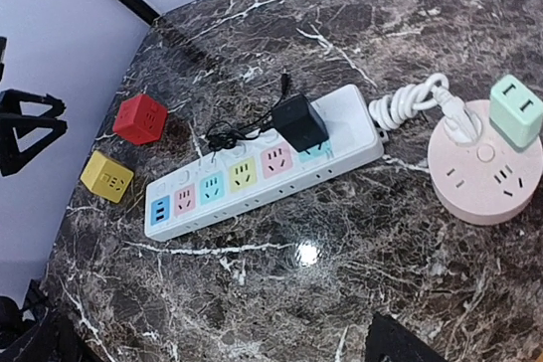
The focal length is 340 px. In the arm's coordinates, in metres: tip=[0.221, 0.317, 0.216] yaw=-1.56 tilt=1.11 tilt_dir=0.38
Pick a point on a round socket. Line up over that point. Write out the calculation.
Round socket: pixel (485, 181)
Where the gripper would land: (378, 336)
Offset right in the picture ≈ 0.112 m
Offset up in the picture ≈ 0.094 m
Picture right, in the arm's axes = (cos(yaw), sin(yaw)) = (cos(-1.56), sin(-1.56)) = (0.011, -1.000)
Picture up, in the arm's axes = (-sin(yaw), cos(yaw)) = (1.000, 0.011)
Move = offset right × picture right + offset up × picture up = 0.112 × (0.011, -1.000) + 0.094 × (1.000, 0.011) = (0.095, -0.111) m
New position = tip + move = (0.221, 0.317) + (0.095, -0.111) = (0.316, 0.206) m
Distance to move = √(0.095² + (-0.111)²) = 0.146 m
Lined up before moving (within 0.02 m)? 0.146 ≥ 0.02, so no
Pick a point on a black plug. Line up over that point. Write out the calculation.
Black plug: pixel (297, 121)
Where the gripper would land: (378, 336)
Offset right in the picture ≈ -0.022 m
Offset up in the picture ≈ 0.178 m
Picture right, in the arm's axes = (cos(yaw), sin(yaw)) = (cos(-1.56), sin(-1.56)) = (0.011, -1.000)
Picture up, in the arm's axes = (-sin(yaw), cos(yaw)) = (1.000, 0.011)
Move = offset right × picture right + offset up × picture up = -0.022 × (0.011, -1.000) + 0.178 × (1.000, 0.011) = (0.178, 0.024) m
New position = tip + move = (0.221, 0.317) + (0.178, 0.024) = (0.399, 0.341) m
Distance to move = √(0.178² + 0.024²) = 0.180 m
Lined up before moving (within 0.02 m)? 0.180 ≥ 0.02, so no
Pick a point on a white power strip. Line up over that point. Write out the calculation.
White power strip: pixel (229, 183)
Where the gripper would land: (378, 336)
Offset right in the picture ≈ -0.127 m
Offset up in the picture ≈ 0.171 m
Picture right, in the arm's axes = (cos(yaw), sin(yaw)) = (cos(-1.56), sin(-1.56)) = (0.011, -1.000)
Picture up, in the arm's axes = (-sin(yaw), cos(yaw)) = (1.000, 0.011)
Move = offset right × picture right + offset up × picture up = -0.127 × (0.011, -1.000) + 0.171 × (1.000, 0.011) = (0.170, 0.129) m
New position = tip + move = (0.221, 0.317) + (0.170, 0.129) = (0.391, 0.446) m
Distance to move = √(0.170² + 0.129²) = 0.213 m
Lined up before moving (within 0.02 m)? 0.213 ≥ 0.02, so no
